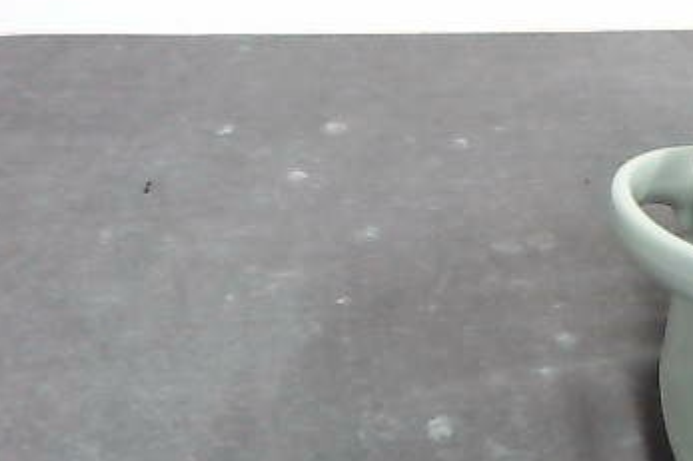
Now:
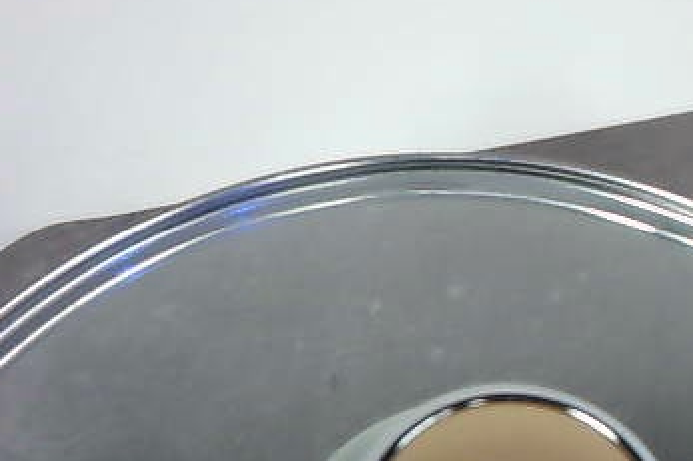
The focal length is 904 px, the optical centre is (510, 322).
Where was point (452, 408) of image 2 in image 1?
moved
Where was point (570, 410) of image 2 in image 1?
moved
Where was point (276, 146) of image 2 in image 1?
out of view
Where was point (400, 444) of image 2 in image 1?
moved
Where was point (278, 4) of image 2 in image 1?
out of view
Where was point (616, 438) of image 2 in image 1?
moved
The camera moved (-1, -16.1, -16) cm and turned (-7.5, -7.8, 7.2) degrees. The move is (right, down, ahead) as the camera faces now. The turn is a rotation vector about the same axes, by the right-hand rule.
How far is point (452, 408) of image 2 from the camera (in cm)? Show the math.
In image 1: it moved, so can't triangulate
Estimated depth ≈ 11.6 cm
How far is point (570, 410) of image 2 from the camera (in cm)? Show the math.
In image 1: it moved, so can't triangulate
Estimated depth ≈ 11.5 cm
